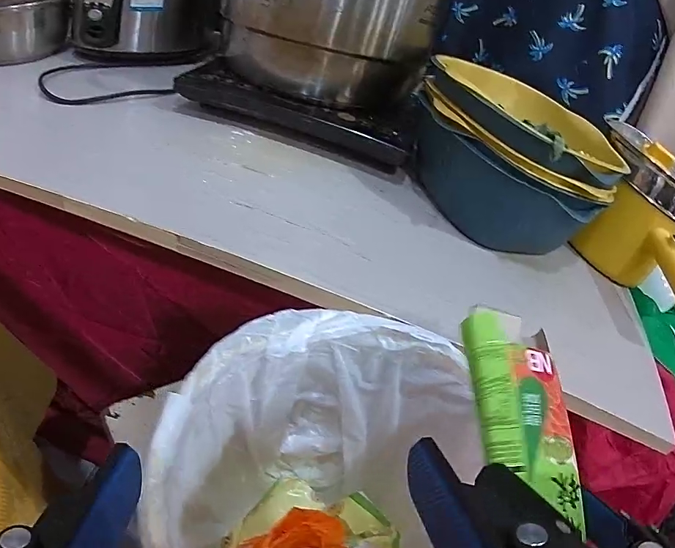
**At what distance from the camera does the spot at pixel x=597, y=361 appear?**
~36.7 cm

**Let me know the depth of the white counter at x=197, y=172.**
~39.2 cm

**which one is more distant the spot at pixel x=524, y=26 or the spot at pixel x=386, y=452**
The spot at pixel x=524, y=26

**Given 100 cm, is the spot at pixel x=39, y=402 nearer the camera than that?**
Yep

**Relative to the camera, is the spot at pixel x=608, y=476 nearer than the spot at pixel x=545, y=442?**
Nope

